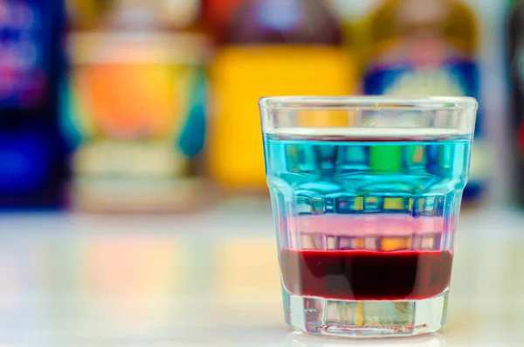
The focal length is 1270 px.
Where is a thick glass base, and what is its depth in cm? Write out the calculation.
Position in the image: (365, 315)
Edges: (286, 315), (445, 315)
Apparent size = 445 − 286 = 159 px
True size ≈ 4.1 cm
Distance from the camera = focal length × true size ÷ apparent size = 1270 × 4.1 ÷ 159 = 32.7 cm
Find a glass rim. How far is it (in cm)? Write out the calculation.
Position in the image: (368, 102)
Edges: (258, 102), (477, 102)
Apparent size = 477 − 258 = 219 px
True size ≈ 5.6 cm
Distance from the camera = focal length × true size ÷ apparent size = 1270 × 5.6 ÷ 219 = 32.5 cm
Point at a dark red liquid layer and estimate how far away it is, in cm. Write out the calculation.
Position in the image: (366, 274)
Edges: (282, 272), (450, 274)
Apparent size = √((450 − 282)² + (274 − 272)²) = 168 px
True size ≈ 4.3 cm
Distance from the camera = focal length × true size ÷ apparent size = 1270 × 4.3 ÷ 168 = 32.5 cm
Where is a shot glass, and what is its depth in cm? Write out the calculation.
Position in the image: (366, 208)
Edges: (362, 336), (369, 98)
Apparent size = √((369 − 362)² + (336 − 98)²) = 238 px
True size ≈ 6.1 cm
Distance from the camera = focal length × true size ÷ apparent size = 1270 × 6.1 ÷ 238 = 32.6 cm
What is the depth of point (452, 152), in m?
0.331
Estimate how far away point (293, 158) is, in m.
0.333
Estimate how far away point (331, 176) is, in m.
0.328
